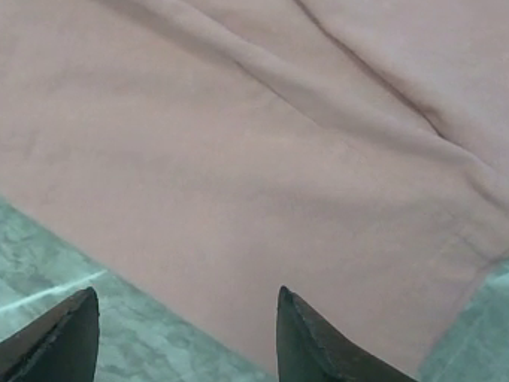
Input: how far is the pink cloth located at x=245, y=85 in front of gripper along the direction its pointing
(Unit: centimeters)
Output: 14.2 centimeters
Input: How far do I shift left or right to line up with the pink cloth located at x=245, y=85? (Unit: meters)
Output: right: 0.022 meters
